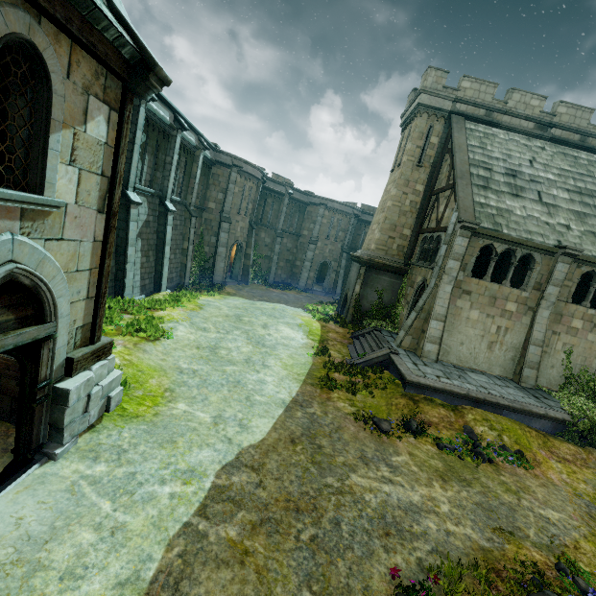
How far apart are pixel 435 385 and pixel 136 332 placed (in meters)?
11.6

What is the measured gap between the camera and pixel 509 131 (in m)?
19.0

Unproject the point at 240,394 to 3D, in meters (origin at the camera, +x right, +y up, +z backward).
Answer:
(-1.86, -3.12, -9.89)

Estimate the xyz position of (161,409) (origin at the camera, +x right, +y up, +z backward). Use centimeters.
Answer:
(-365, -298, -822)

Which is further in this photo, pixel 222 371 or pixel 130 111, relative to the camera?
pixel 222 371

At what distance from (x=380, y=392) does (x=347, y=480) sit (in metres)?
5.34

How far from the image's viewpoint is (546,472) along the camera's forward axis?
9.87m

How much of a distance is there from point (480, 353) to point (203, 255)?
2023 cm

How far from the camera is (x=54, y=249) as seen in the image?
5.13 metres

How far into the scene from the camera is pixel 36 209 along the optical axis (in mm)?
4635

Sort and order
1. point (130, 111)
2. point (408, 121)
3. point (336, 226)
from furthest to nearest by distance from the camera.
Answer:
point (336, 226), point (408, 121), point (130, 111)

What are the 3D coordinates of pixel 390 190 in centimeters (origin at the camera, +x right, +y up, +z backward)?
(630, 736, -2102)

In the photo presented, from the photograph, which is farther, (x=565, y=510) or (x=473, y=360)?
(x=473, y=360)

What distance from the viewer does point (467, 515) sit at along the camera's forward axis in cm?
725

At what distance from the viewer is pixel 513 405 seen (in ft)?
39.4

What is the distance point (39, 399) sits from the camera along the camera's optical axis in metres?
5.49

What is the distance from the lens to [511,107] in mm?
18566

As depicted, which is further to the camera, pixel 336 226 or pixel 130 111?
pixel 336 226

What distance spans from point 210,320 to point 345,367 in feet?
22.8

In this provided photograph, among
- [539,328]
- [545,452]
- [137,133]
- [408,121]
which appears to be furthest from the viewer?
[408,121]

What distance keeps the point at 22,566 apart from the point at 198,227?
22.0m

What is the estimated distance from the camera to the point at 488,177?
16.5m

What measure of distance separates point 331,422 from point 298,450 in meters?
2.21
